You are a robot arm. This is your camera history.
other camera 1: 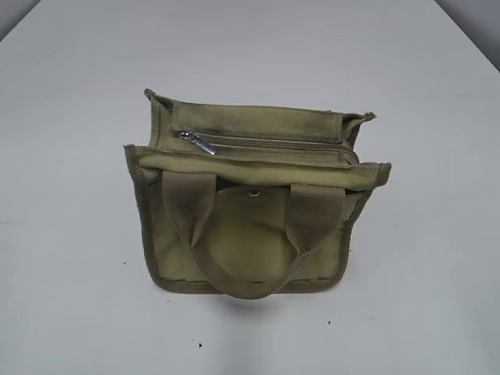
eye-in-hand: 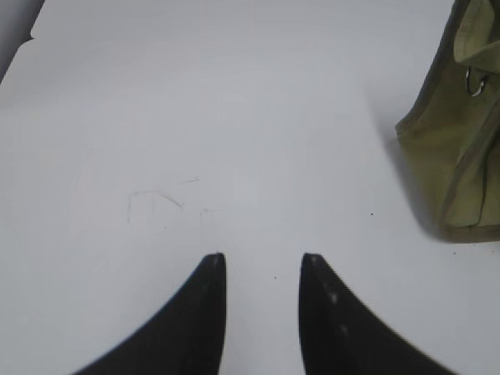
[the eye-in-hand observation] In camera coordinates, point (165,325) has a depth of 8.1 centimetres.
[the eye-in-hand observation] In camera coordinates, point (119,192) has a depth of 30.5 centimetres.
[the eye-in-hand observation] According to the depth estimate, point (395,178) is 31.3 centimetres from the camera.
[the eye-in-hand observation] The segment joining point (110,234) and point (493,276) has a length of 25.0 centimetres.
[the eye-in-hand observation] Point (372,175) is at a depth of 31.6 centimetres.
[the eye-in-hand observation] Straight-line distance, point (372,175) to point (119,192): 19.0 centimetres.
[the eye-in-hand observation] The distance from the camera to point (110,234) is 28.2 centimetres.
